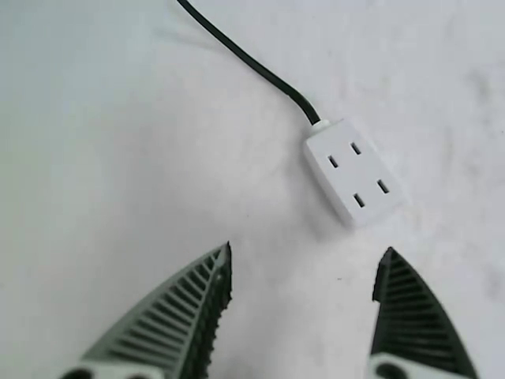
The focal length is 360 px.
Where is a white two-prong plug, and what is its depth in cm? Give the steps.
Location: (361, 189)
Edges: (321, 186), (376, 153)
Size in the image = √((376 − 321)² + (186 − 153)²) = 64 px
Real size ≈ 3.0 cm
Distance = focal length × real size ÷ size in the image = 360 × 3.0 ÷ 64 = 16.9 cm
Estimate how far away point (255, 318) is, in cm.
16.9
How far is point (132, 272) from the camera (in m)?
0.19
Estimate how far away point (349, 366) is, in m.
0.15
